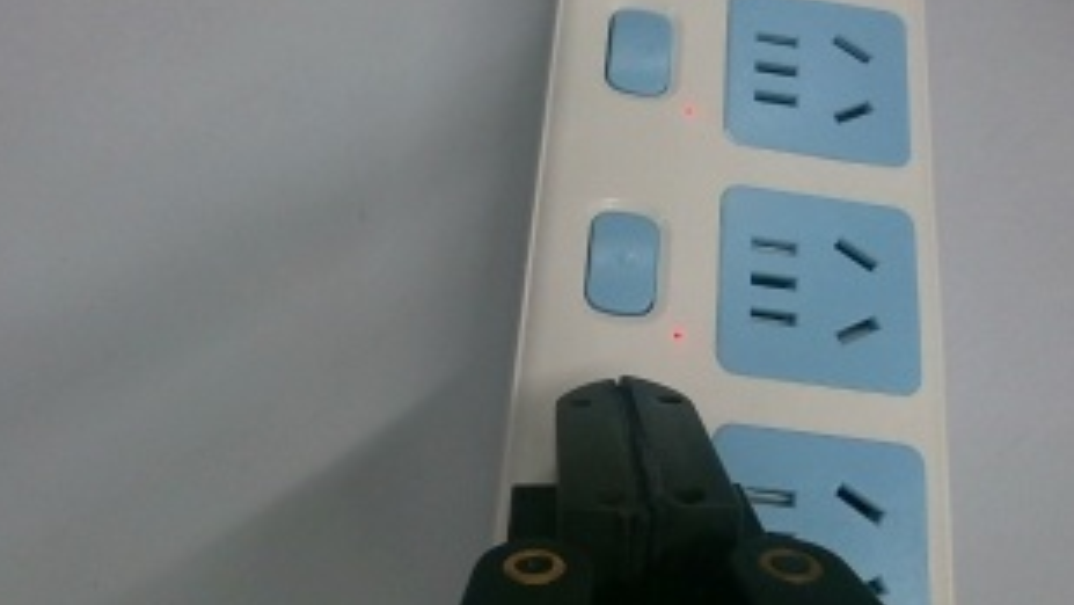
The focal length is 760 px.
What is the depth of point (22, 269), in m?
0.144
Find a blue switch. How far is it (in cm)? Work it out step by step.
Location: (623, 231)
Opposite edges: (587, 261), (653, 266)
Apparent span = sqrt((653 - 587)^2 + (266 - 261)^2) = 66 px
Real span ≈ 1.1 cm
Depth = focal length * real span / apparent span = 760 * 1.1 / 66 = 12.7 cm
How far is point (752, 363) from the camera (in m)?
0.120
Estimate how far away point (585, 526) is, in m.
0.077
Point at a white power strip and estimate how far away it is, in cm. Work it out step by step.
Location: (731, 283)
Opposite edges: (523, 325), (940, 325)
Apparent span = 940 - 523 = 417 px
Real span ≈ 6.9 cm
Depth = focal length * real span / apparent span = 760 * 6.9 / 417 = 12.6 cm
